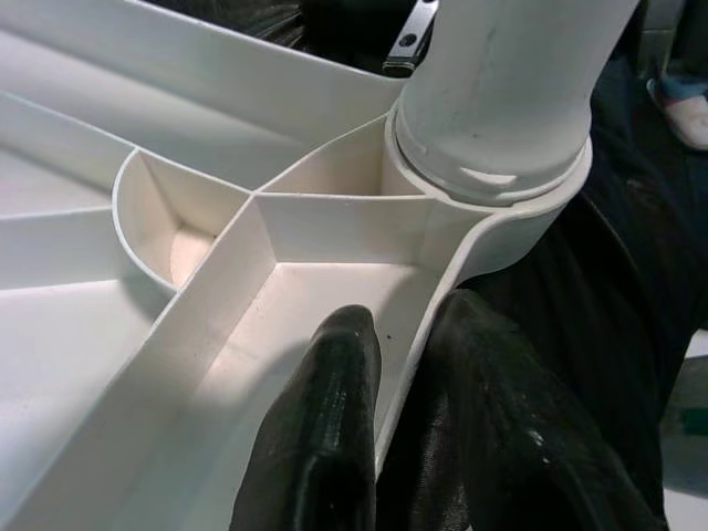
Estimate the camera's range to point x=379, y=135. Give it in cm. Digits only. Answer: 13.4
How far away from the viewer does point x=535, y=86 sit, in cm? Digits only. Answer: 8.7
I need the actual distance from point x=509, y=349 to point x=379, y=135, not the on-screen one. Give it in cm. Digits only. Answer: 8.3
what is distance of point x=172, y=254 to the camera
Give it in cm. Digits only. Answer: 14.1
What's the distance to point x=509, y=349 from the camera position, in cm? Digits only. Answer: 7.2
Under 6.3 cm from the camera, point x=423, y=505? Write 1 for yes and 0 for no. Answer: 0
